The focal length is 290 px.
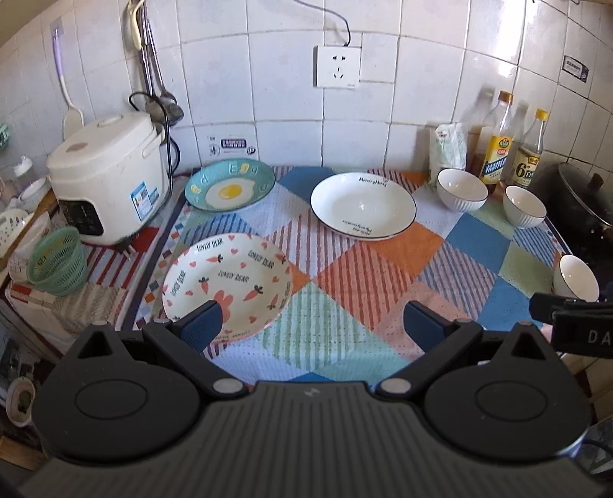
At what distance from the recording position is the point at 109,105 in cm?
50.8

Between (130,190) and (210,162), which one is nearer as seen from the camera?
(130,190)

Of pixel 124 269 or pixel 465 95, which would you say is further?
pixel 465 95

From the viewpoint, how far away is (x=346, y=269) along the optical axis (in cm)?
45.0

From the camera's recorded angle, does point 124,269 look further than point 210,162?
No

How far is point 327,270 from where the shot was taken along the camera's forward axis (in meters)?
0.450

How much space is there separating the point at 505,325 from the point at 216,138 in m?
0.684

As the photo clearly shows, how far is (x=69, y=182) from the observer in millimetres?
341

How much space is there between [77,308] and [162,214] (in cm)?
26.6

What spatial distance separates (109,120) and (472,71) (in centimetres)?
76.4

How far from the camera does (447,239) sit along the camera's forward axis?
1.628 feet

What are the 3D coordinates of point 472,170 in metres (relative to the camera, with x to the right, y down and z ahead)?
(0.390, -0.160, 0.597)

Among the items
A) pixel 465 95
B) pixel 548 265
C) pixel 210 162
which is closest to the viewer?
pixel 548 265

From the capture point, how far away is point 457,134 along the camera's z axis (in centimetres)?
57.4

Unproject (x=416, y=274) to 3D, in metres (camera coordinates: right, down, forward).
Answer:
(0.172, 0.060, 0.440)

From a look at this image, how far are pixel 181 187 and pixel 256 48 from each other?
346 mm

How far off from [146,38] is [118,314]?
534 millimetres

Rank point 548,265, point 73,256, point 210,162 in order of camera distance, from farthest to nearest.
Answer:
point 210,162 → point 548,265 → point 73,256

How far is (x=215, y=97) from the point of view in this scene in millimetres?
539

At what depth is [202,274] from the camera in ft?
1.419

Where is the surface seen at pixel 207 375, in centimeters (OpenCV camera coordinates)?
(-2.6, 3.5, 6.3)

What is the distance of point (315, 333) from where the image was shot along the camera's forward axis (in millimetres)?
374

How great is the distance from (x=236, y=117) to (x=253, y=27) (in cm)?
20.5
